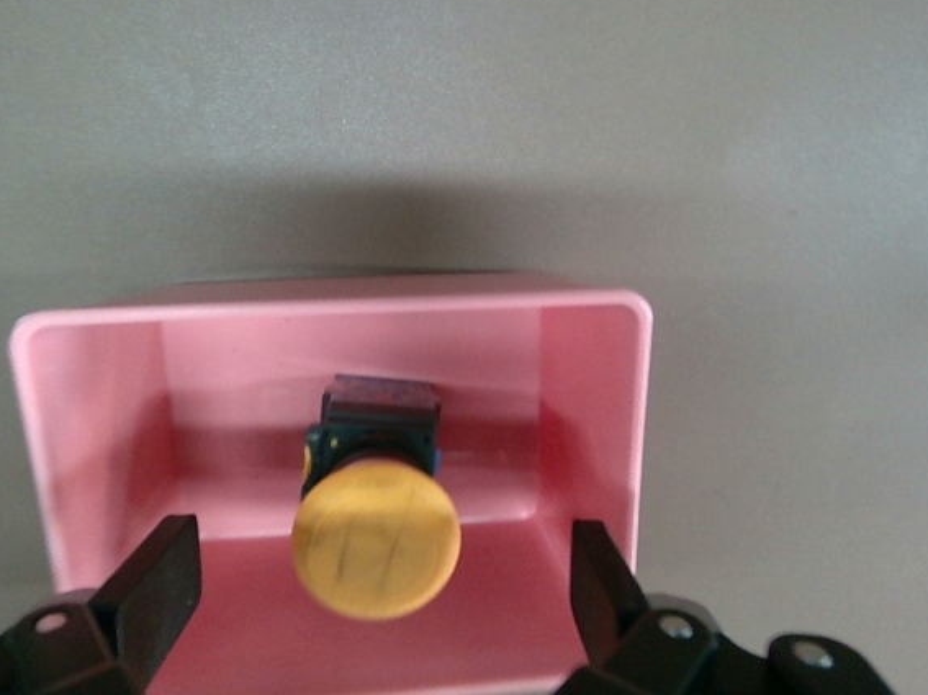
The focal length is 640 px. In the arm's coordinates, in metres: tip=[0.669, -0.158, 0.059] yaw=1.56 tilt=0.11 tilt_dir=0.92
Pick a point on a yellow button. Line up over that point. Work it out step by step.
Yellow button: at (375, 535)
Spot straight below the gripper: (391, 535)
Offset right in the picture ~ -0.004 m
Offset up in the picture ~ 0.012 m
Picture right, in the arm's axes = (cos(yaw), sin(yaw)) = (cos(1.56), sin(1.56)) = (0.011, 1.000)
Picture up, in the arm's axes = (-sin(yaw), cos(yaw)) = (-1.000, 0.011)
Move = offset right * picture right + offset up * picture up = -0.004 * (0.011, 1.000) + 0.012 * (-1.000, 0.011) = (-0.012, -0.004) m
Target = tip + move = (0.669, -0.158) + (-0.012, -0.004) = (0.657, -0.162) m
Distance to move = sqrt((-0.012)**2 + (-0.004)**2) = 0.013 m
Lined up before the move (within 0.02 m)? 0.013 < 0.02, so yes
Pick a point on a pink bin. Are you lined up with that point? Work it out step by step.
Pink bin: at (61, 434)
Spot straight below the gripper: (391, 535)
Offset right in the picture ~ -0.076 m
Offset up in the picture ~ 0.033 m
Picture right, in the arm's axes = (cos(yaw), sin(yaw)) = (cos(1.56), sin(1.56)) = (0.011, 1.000)
Picture up, in the arm's axes = (-sin(yaw), cos(yaw)) = (-1.000, 0.011)
Move = offset right * picture right + offset up * picture up = -0.076 * (0.011, 1.000) + 0.033 * (-1.000, 0.011) = (-0.034, -0.076) m
Target = tip + move = (0.669, -0.158) + (-0.034, -0.076) = (0.635, -0.234) m
Distance to move = sqrt((-0.034)**2 + (-0.076)**2) = 0.083 m
Lined up (within 0.02 m)? 0.083 >= 0.02, so no
